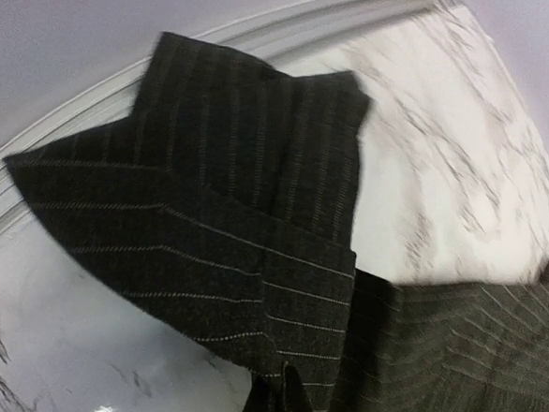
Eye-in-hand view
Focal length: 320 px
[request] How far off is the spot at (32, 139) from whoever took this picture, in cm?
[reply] 15.5 centimetres.
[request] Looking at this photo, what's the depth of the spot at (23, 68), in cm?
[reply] 12.6 centimetres.
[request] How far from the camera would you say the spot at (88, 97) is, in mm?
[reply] 171 millimetres.
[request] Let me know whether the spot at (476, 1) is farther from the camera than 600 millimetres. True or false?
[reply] False.
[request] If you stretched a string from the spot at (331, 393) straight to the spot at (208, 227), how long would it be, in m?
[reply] 0.097 metres.
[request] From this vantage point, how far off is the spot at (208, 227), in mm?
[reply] 123 millimetres.
